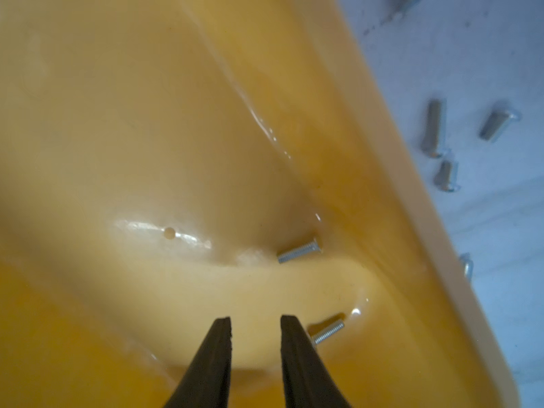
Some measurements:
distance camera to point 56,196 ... 4.0 inches
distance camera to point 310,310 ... 5.5 inches
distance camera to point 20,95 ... 3.4 inches
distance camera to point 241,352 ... 5.7 inches
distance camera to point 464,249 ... 5.4 inches
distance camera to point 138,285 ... 4.8 inches
